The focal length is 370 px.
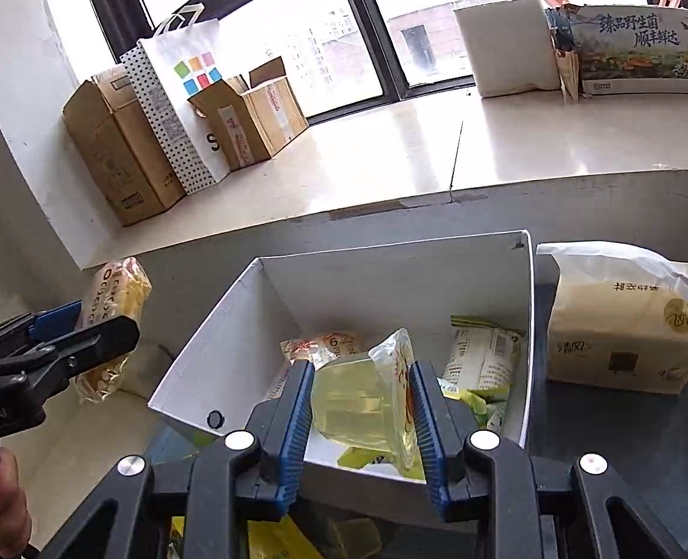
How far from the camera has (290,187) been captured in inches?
21.31

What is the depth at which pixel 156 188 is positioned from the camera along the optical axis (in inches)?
30.16

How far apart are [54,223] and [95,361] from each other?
0.868 meters

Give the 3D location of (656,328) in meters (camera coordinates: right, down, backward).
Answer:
(0.221, 0.036, -0.189)

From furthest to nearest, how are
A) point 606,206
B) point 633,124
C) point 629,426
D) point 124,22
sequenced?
point 124,22, point 633,124, point 606,206, point 629,426

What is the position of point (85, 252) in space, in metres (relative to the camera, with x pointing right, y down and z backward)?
(-0.687, -0.069, -0.795)

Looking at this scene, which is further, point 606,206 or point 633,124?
point 633,124

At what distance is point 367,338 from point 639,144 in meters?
0.388

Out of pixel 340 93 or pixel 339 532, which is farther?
pixel 340 93

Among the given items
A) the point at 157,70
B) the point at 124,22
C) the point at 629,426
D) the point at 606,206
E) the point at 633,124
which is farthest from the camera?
the point at 124,22

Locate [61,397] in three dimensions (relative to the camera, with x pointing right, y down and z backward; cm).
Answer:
(-99.8, 41.2, -95.4)

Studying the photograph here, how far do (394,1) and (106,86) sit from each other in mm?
697

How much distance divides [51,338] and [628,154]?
0.524 metres

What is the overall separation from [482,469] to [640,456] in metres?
0.247

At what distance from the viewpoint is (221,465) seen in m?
0.068

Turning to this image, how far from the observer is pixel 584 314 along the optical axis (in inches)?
9.02

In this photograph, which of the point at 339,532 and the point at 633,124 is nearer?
the point at 339,532

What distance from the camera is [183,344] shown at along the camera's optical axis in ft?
2.578

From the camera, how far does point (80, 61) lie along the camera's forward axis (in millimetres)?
736

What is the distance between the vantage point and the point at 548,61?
48.3cm

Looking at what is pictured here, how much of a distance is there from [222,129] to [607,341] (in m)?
0.812

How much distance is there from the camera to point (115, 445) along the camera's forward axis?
0.786 meters

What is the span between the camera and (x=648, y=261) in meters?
0.183
